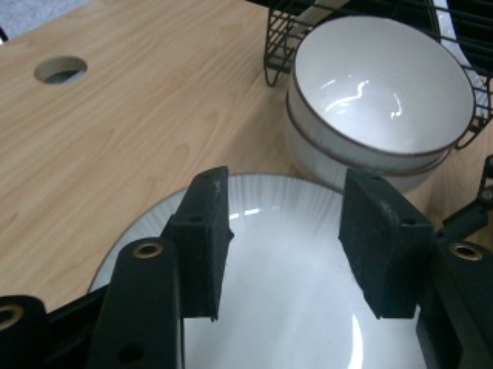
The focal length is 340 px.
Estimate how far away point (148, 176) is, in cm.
26.0
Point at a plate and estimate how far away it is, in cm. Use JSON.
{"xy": [298, 322], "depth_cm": 18.9}
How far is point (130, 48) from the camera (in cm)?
36.8
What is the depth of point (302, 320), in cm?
19.0
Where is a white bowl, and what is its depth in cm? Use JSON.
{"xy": [381, 94], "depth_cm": 23.3}
